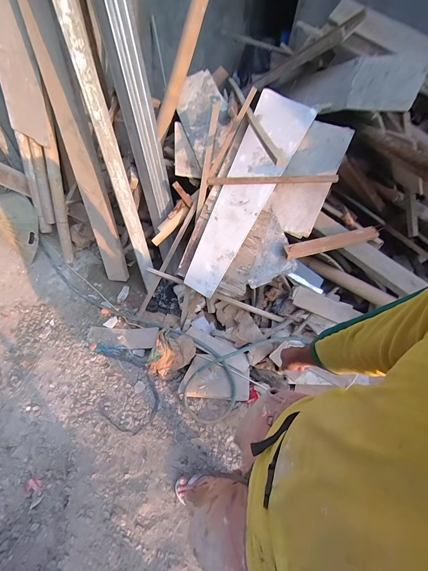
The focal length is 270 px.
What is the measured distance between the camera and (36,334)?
55.19 inches

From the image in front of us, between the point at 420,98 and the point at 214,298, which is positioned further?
the point at 214,298

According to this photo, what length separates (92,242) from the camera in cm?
164.7

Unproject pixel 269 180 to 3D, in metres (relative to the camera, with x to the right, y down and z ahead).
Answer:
(0.237, -0.445, 1.136)

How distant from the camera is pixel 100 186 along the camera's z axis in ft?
4.139

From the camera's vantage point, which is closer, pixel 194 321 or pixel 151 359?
pixel 151 359

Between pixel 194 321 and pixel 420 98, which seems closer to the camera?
pixel 420 98

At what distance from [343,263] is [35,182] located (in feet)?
5.150

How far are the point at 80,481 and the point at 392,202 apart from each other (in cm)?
173.9

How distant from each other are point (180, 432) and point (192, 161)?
4.051 ft

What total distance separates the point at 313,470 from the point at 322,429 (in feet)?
0.147

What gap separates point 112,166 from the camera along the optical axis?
110.9 cm

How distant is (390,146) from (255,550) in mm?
1165

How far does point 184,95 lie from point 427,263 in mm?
1547

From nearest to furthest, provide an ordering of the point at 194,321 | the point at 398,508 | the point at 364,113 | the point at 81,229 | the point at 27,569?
1. the point at 398,508
2. the point at 27,569
3. the point at 364,113
4. the point at 194,321
5. the point at 81,229

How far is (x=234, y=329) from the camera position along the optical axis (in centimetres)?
136.2

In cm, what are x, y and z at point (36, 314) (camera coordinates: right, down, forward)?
(-97.7, 16.0, 147.0)

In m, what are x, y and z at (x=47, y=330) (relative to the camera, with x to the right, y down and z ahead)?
(-0.881, 0.237, 1.413)

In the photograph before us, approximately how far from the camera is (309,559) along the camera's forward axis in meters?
0.296

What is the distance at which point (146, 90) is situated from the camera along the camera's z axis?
1053mm

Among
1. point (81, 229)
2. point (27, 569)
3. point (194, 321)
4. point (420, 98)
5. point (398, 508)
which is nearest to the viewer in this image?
point (398, 508)

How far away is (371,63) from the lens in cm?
99.0

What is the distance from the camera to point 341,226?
48.27 inches
